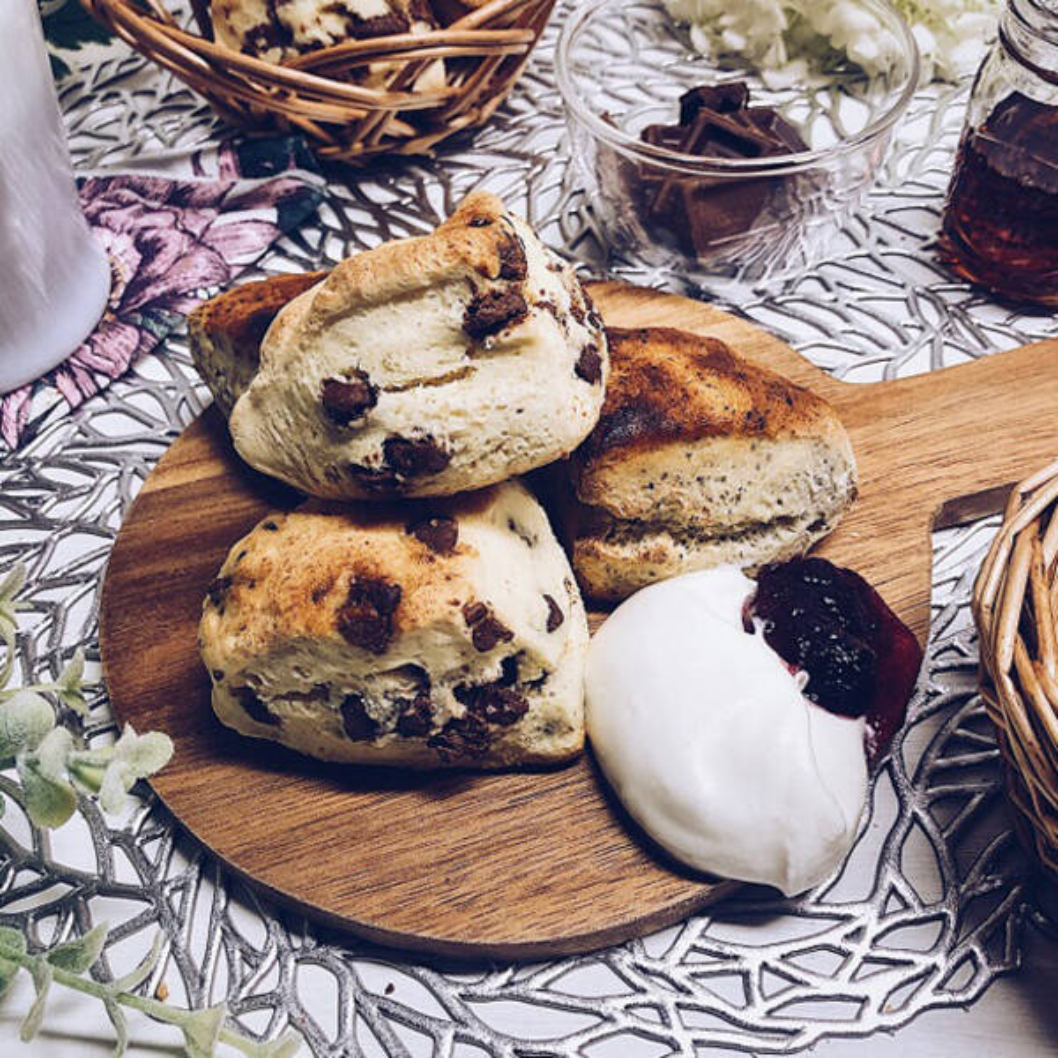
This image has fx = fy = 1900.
<question>Checking: how far is point (958, 517) from my camera right now?</question>
<answer>about 47.1 centimeters</answer>
<question>Tell me the distance from the camera to the whipped cream dollop at (720, 739).</question>
<answer>about 39.1 centimeters</answer>
<question>Distance of point (686, 401) relative to the chocolate chunk at (369, 614)?</question>
<answer>about 9.2 centimeters</answer>
<question>how far the red jam at (840, 642) from the scone at (425, 365)</question>
<answer>about 10.6 centimeters</answer>
<question>is the scone at (425, 365) closer than 20 centimeters to the camera
True or false?</question>
<answer>false</answer>
<question>Report the depth value at the chocolate chunk at (369, 614).</question>
<answer>about 38.8 centimeters</answer>
<question>What is the distance between the whipped cream dollop at (720, 739) and point (958, 517), measured point to point?</question>
<answer>about 11.3 centimeters</answer>
<question>What's the length of the vector from point (709, 648) to point (482, 739)?</question>
<answer>about 5.2 centimeters</answer>
